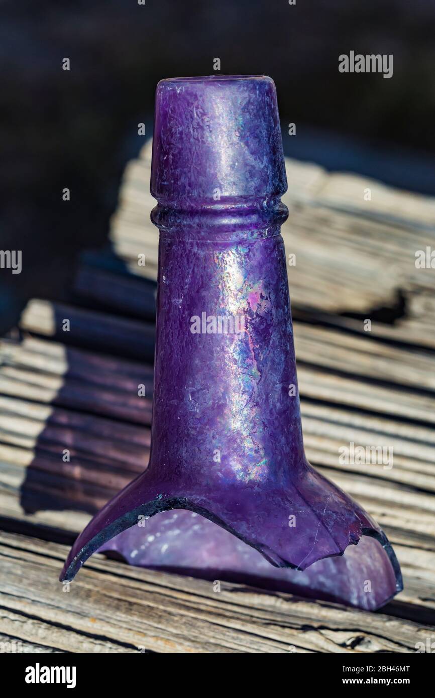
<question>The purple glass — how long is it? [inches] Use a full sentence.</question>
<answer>The true length of the purple glass, not its pixel size, is 4.5 inches.</answer>
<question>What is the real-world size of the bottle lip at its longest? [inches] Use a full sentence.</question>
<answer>The longest measurement of the bottle lip is around 1.0 inches.</answer>
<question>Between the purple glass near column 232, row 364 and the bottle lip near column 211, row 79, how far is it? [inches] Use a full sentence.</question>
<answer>distance from the bottle lip near column 211, row 79 to the purple glass near column 232, row 364 is roughly 2.5 inches</answer>
